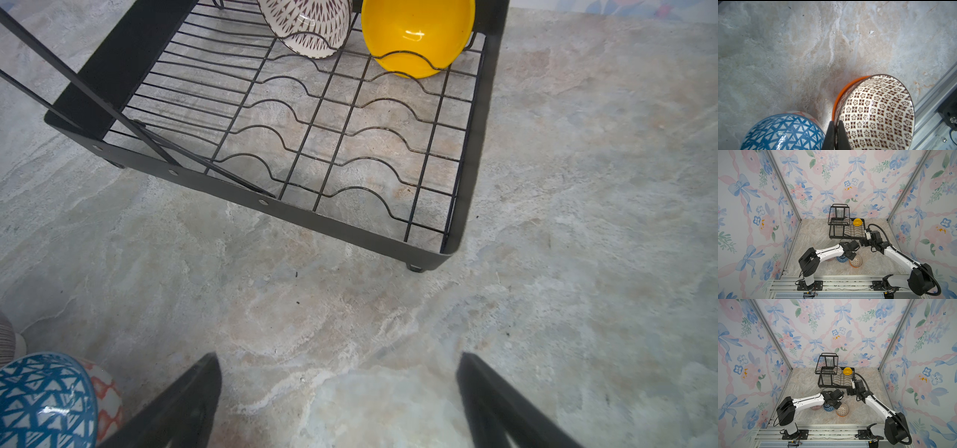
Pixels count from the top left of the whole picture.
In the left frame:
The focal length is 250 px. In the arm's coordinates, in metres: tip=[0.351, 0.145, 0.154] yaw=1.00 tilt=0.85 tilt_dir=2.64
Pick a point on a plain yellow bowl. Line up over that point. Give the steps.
Plain yellow bowl: pixel (417, 35)
Going straight down, the gripper lands at: (351, 345)
Error right in the image ≈ 0.086 m
Error up in the image ≈ 0.303 m
Image right, in the arm's axes = (cos(yaw), sin(yaw)) = (cos(1.00), sin(1.00)) = (0.540, 0.841)
Image up, in the arm's axes = (-sin(yaw), cos(yaw)) = (-0.841, 0.540)
Move = error right × image right + error up × image up = 0.086 × (0.540, 0.841) + 0.303 × (-0.841, 0.540) = (-0.208, 0.236) m
Goal = tip + move = (0.351, 0.145) + (-0.208, 0.236) = (0.143, 0.381) m
Distance to move = √((-0.208)² + 0.236²) = 0.315 m
Lined up already (within 0.02 m)? 0.315 ≥ 0.02, so no
